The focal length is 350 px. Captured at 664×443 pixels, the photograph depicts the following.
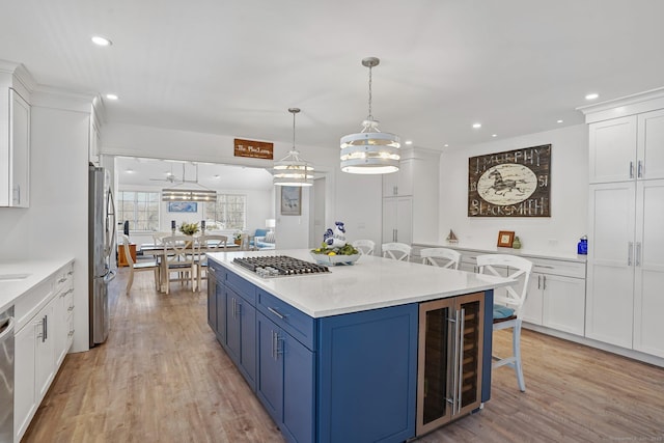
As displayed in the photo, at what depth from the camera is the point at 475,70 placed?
8.72ft

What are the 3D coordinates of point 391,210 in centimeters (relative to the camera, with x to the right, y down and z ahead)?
(102, -19, 598)

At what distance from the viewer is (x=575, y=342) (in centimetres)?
370

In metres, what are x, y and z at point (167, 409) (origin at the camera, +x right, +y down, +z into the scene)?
(-1.09, 1.25, 2.33)

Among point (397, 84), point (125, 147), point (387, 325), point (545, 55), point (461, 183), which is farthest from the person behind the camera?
point (461, 183)

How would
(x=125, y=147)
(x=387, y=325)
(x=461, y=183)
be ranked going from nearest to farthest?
(x=387, y=325) → (x=125, y=147) → (x=461, y=183)

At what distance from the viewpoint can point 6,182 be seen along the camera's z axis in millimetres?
2709

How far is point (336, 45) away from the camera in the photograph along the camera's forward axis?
2.29 meters

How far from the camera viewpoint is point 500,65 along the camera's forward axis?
2580 mm

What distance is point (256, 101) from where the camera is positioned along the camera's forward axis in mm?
3434

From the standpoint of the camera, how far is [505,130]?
4.43 meters

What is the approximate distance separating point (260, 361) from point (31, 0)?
93.5 inches

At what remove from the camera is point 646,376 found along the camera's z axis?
2.93 metres

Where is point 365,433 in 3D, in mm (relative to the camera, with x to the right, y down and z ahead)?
(169, 1060, 1757)

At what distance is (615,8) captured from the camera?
1.87 metres

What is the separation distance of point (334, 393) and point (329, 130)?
356cm

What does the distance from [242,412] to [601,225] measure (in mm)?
3692

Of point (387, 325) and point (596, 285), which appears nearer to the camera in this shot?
point (387, 325)

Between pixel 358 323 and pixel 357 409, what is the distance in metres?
0.43

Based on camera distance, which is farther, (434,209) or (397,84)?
(434,209)

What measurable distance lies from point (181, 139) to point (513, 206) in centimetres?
455

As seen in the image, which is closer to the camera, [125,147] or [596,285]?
[596,285]

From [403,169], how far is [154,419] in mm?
4748
